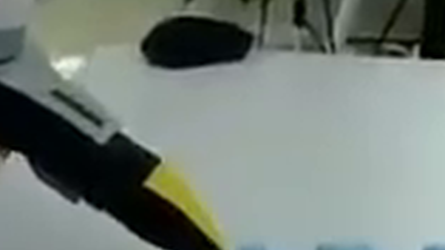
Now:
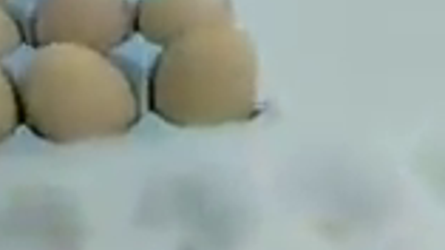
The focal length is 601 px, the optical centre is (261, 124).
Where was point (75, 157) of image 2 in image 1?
out of view
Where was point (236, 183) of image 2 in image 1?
out of view
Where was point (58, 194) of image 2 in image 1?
out of view
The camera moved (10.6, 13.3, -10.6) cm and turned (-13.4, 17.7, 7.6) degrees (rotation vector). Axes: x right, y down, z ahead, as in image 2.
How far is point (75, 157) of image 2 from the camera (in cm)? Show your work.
In image 1: out of view, so can't triangulate
Depth by eye ~ 20.5 cm
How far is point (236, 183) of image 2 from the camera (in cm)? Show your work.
In image 1: out of view, so can't triangulate
Depth by eye ~ 20.5 cm
